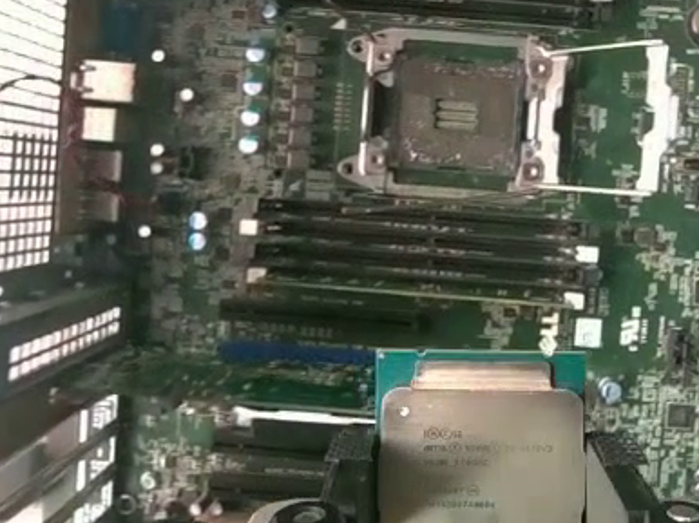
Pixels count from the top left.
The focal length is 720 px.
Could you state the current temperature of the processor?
The temperature of the processor cannot be determined from a photo.
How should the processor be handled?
Gently, by its edges only.
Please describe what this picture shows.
The picture shows a gripper holding a processor above a green motherboard with an open, empty socket and several long dark slots.
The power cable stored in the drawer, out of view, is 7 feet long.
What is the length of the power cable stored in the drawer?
The power cable is 7 feet long.
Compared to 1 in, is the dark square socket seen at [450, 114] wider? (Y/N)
Y.
